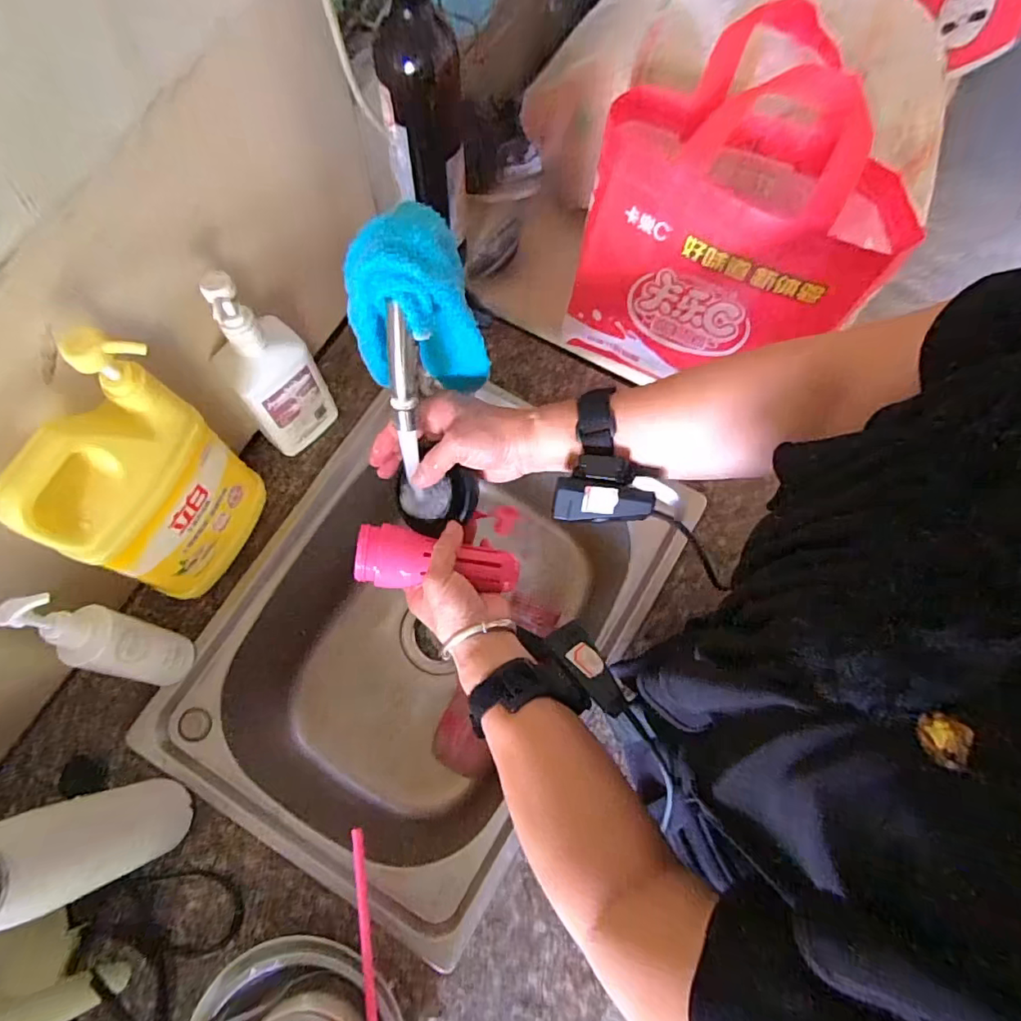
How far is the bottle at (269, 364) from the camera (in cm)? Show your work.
Edge pixels: (203, 276), (318, 439)
Real size ≈ 18.8 cm
Size in the image = √((318 − 203)² + (439 − 276)²) = 199 px
Focal length ≈ 530 px
Depth = focal length × real size ÷ size in the image = 530 × 18.8 ÷ 199 = 50.1 cm
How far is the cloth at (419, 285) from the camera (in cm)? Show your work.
Edge pixels: (407, 201), (459, 392)
Real size ≈ 14.0 cm
Size in the image = √((459 − 407)² + (392 − 201)²) = 198 px
Depth = focal length × real size ÷ size in the image = 530 × 14.0 ÷ 198 = 37.5 cm
